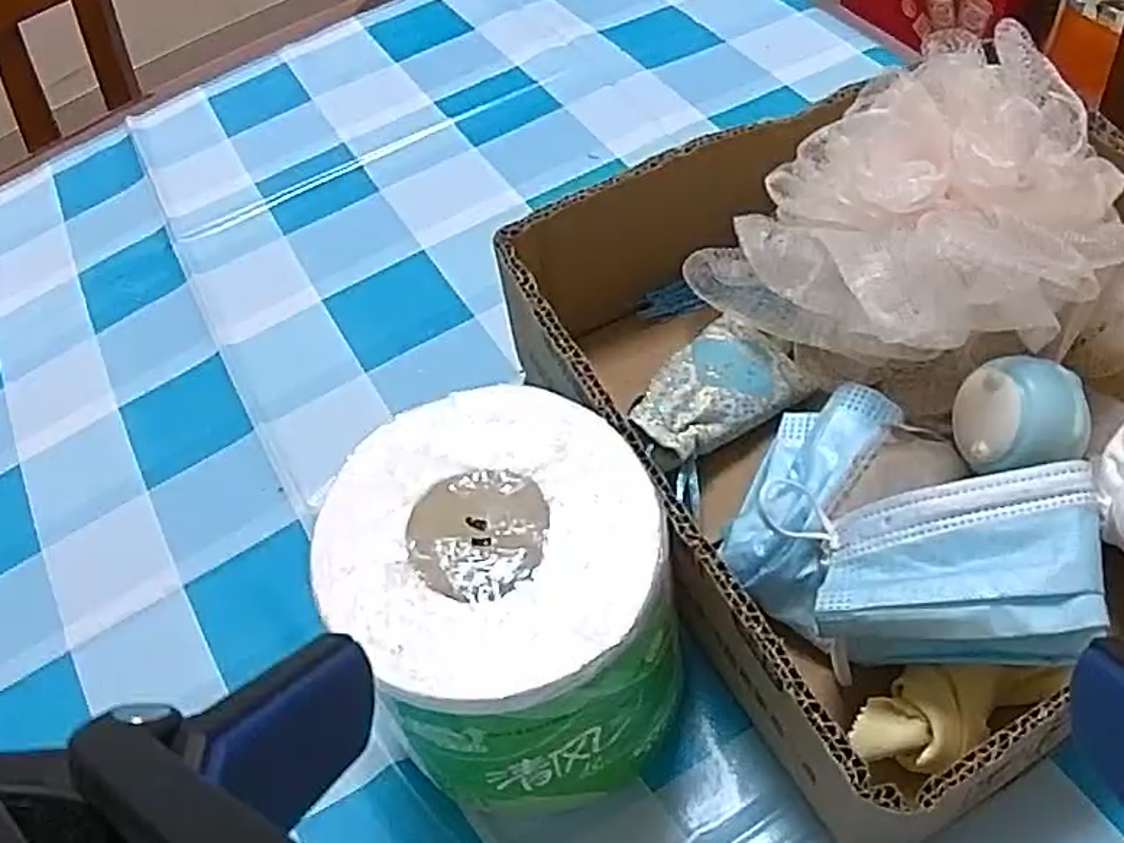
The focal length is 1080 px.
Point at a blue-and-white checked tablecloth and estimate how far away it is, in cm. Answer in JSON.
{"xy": [182, 314], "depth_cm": 46.9}
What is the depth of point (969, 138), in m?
0.342
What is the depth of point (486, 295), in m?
0.472
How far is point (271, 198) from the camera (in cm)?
52.0
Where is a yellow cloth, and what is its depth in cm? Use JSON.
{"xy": [938, 709], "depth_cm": 30.6}
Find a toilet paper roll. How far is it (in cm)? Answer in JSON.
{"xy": [505, 563], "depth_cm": 27.2}
